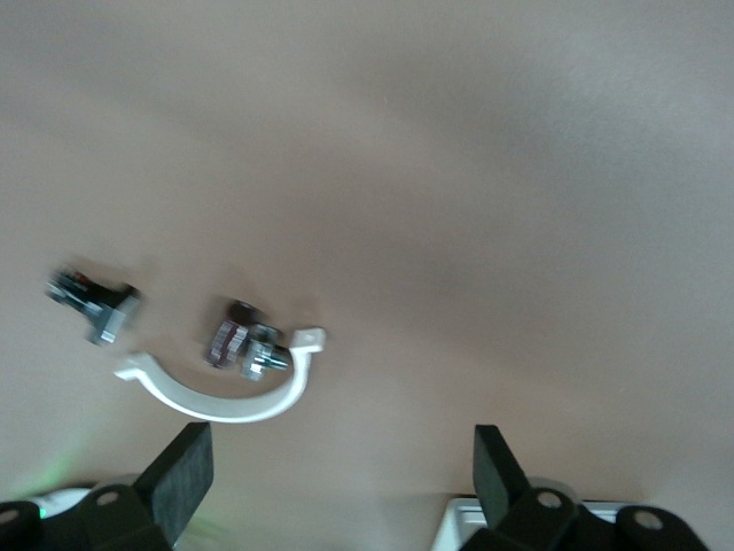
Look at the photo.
Between the spot at (471, 288) and the white curved clamp @ (229, 401), the one closer to the camera is the spot at (471, 288).
The direct distance between the spot at (114, 481) and the white curved clamp @ (229, 401) works out to 22.6 cm.
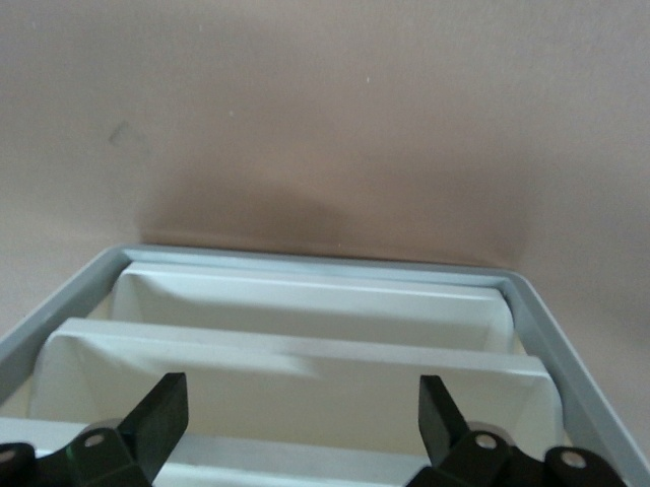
Between the beige drawer fronts @ (296, 355) and the spot at (362, 302), the one closer to the camera is the beige drawer fronts @ (296, 355).
The direct distance between the spot at (109, 333) and the beige drawer fronts @ (296, 355) works out to 9.8 cm.
